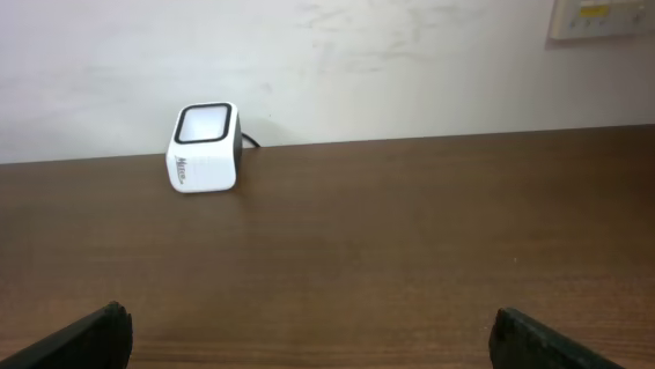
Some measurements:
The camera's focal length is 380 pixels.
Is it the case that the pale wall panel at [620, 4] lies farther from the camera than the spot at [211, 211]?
yes
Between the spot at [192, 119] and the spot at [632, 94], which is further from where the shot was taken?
the spot at [632, 94]
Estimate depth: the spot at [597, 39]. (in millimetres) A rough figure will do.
~568 millimeters
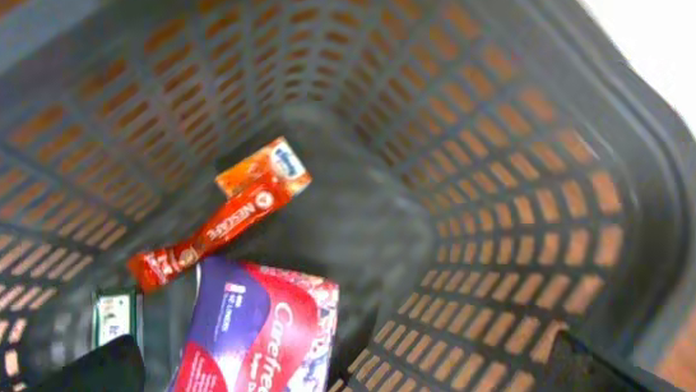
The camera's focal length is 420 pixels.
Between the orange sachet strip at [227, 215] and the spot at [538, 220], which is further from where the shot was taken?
the orange sachet strip at [227, 215]
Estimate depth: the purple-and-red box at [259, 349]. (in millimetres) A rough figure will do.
~326 millimeters
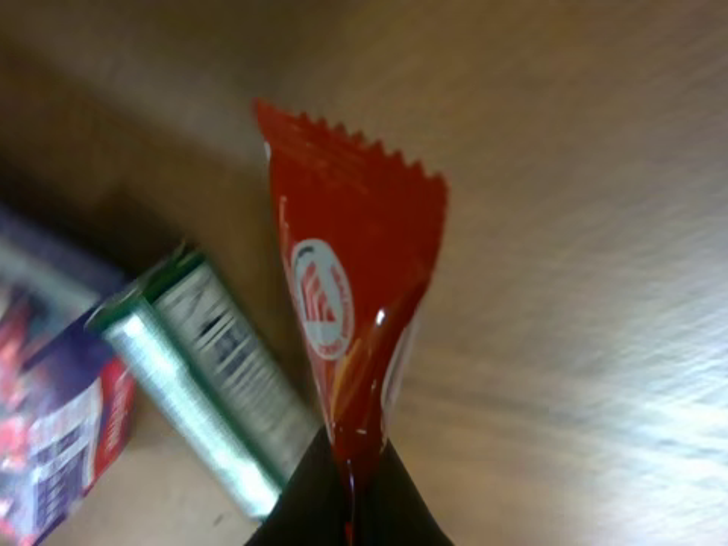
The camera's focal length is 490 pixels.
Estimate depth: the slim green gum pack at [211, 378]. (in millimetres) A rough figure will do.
~150 millimeters
